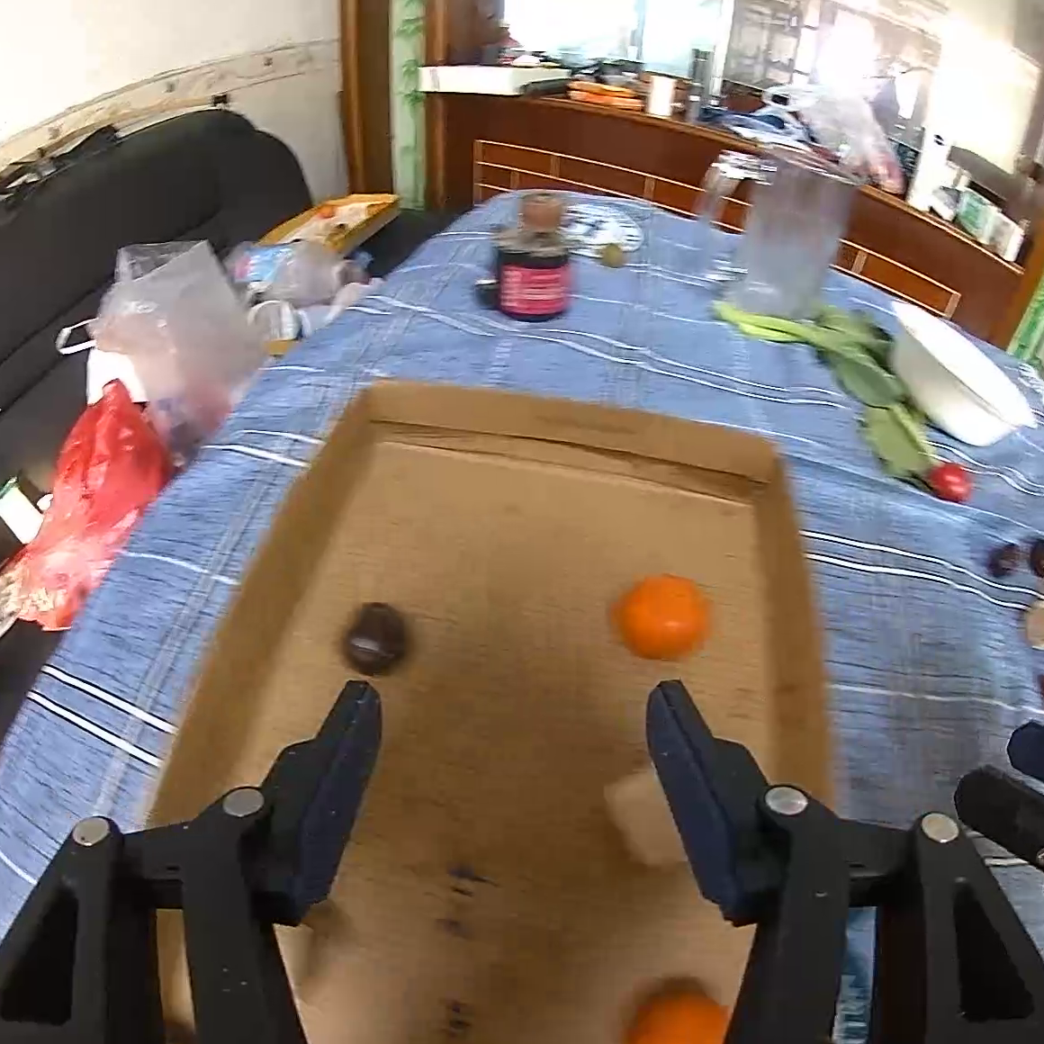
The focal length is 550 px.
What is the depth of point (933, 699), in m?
0.201
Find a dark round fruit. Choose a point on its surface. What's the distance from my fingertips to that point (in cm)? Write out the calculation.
Where the fingertips would meet: pixel (514, 689), depth ~ 13.1 cm
Dark round fruit: pixel (377, 640), depth ~ 18.8 cm
Ahead = object depth - fingertip depth = 18.8 - 13.1 = 5.7 cm
Right of the fingertips ~ -4.8 cm
Down from the fingertips ~ -0.2 cm
Straight-line distance = sqrt(ahead**2 + right**2 + down**2) = sqrt(5.7**2 + (-4.8)**2 + (-0.2)**2) = 7.5 cm
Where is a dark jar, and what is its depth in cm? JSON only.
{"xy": [531, 269], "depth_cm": 33.2}
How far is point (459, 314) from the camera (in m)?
0.349
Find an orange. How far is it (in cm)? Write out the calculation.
Position in the image: (661, 617)
Opposite edges: (610, 617), (710, 617)
Span in pixels = 710 - 610 = 100 px
Physical span ~ 3.8 cm
Distance = focal length * physical span / span in pixels = 550 * 3.8 / 100 = 20.9 cm
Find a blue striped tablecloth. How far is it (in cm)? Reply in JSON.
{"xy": [607, 346], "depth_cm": 34.6}
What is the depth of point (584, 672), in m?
0.204
